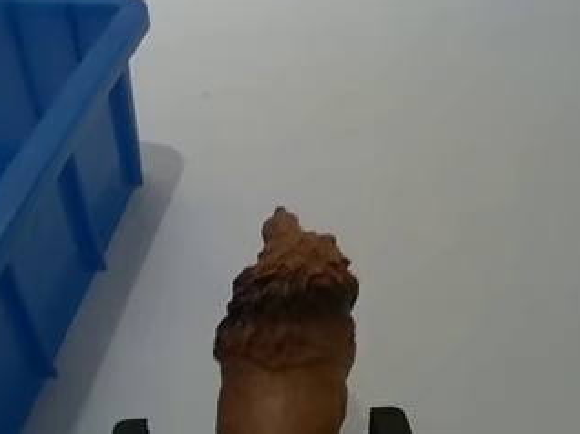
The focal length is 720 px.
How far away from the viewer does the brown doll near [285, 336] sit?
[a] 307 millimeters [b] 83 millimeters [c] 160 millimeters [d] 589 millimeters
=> c
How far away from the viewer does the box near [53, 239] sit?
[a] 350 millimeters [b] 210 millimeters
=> b
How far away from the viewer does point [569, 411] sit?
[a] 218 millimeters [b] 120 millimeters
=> a
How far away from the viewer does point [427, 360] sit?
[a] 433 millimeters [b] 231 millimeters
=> b
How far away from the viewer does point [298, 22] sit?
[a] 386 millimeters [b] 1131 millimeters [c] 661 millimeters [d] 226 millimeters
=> a
